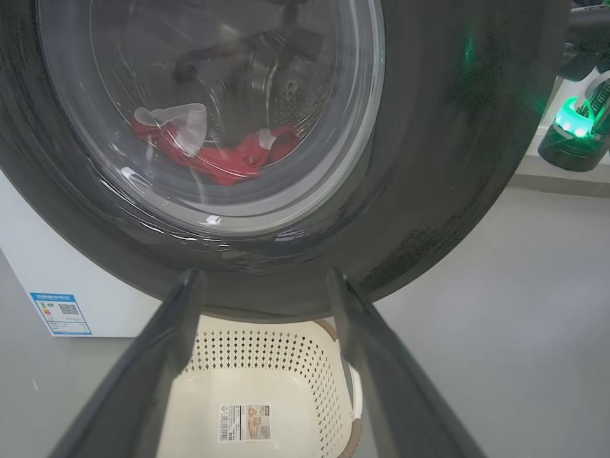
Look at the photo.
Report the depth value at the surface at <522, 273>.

99.7 centimeters

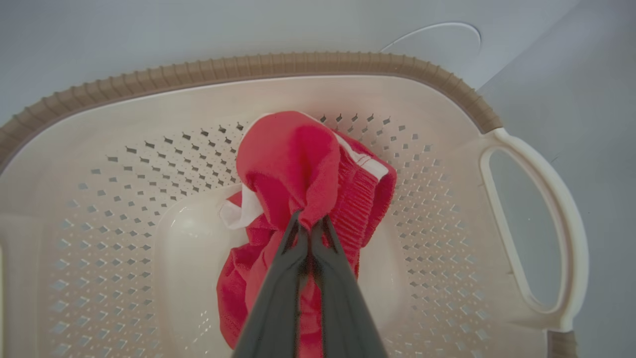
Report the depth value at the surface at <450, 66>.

23.9 centimeters

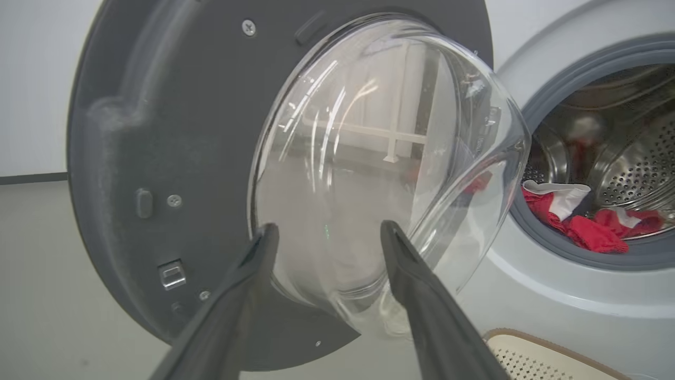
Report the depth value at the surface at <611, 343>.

41.6 centimeters

